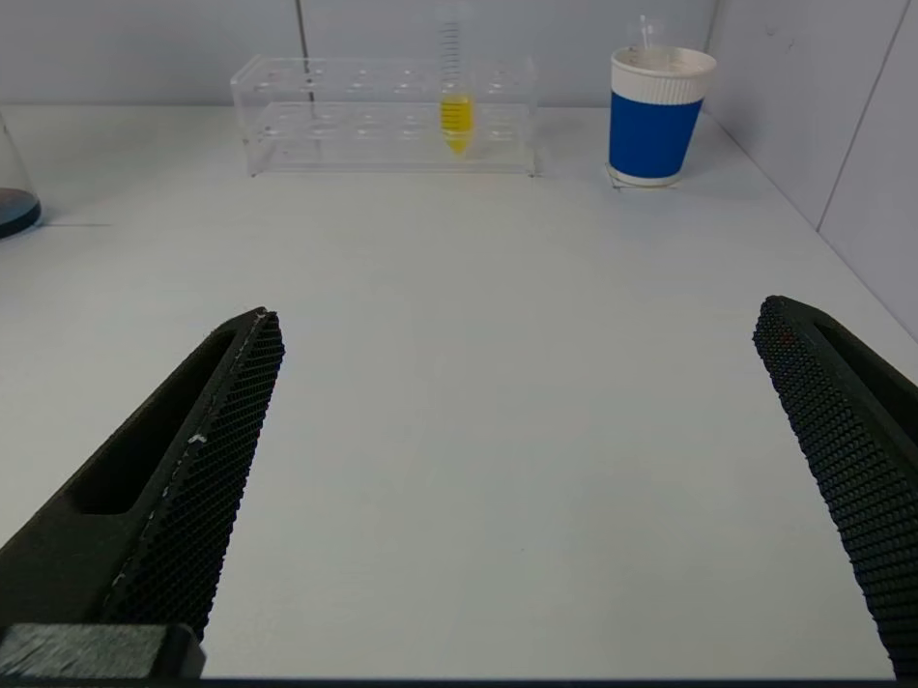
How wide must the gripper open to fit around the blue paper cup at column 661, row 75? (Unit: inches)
2.4 inches

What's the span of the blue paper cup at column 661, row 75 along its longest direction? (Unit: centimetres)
11.0 centimetres

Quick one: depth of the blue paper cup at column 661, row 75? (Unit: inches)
17.4 inches

